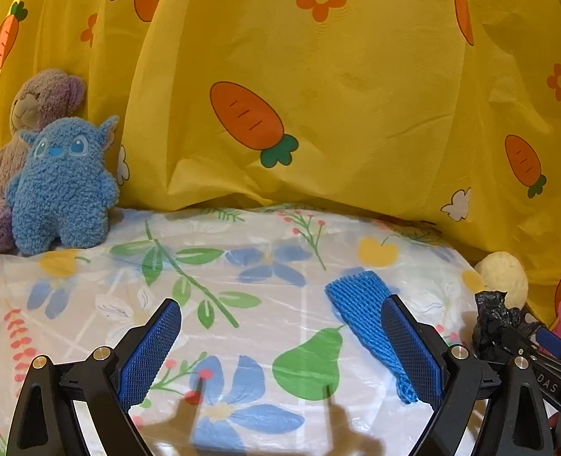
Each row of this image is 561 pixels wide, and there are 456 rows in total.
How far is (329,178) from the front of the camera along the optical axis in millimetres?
380

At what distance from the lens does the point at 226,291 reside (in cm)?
26.8

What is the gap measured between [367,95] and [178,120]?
248 mm

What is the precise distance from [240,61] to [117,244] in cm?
30.9

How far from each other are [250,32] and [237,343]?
0.40 metres

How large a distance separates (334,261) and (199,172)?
229 millimetres

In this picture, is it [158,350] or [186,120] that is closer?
[158,350]

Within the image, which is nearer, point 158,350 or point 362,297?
point 158,350

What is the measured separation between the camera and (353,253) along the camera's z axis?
13.91 inches

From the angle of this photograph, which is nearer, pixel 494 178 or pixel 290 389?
pixel 290 389

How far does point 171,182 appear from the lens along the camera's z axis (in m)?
0.33

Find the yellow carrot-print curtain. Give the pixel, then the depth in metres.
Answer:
(347, 89), 0.298 metres

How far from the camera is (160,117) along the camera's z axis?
0.883ft

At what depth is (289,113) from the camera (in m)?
0.36

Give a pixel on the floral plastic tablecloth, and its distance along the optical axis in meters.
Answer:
[242,265], 0.305 meters

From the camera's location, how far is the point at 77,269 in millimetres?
233

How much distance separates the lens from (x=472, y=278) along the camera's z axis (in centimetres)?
32.1

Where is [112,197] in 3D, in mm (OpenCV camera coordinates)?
(-236, -43, 301)

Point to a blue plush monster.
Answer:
(62, 186)

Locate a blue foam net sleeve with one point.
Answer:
(368, 324)

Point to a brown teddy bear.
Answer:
[32, 106]

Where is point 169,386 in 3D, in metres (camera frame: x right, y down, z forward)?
(-0.089, 0.126, 0.161)
